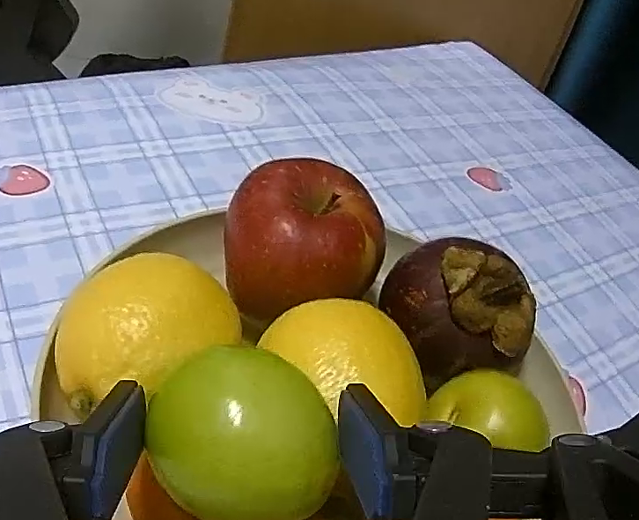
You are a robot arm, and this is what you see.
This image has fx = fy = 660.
[request] Distance of the surface at column 388, row 485 from the lens?
[reply] Estimated at 10.4 centimetres.
[request] Distance of the smooth round green fruit at pixel column 243, row 440 from the lens?
[reply] Estimated at 13.4 centimetres.
[request] Distance of the red apple at pixel column 302, row 239 from the lens?
[reply] Estimated at 22.0 centimetres.
[request] Distance of the surface at column 194, row 155 from the lens?
[reply] Estimated at 32.5 centimetres.
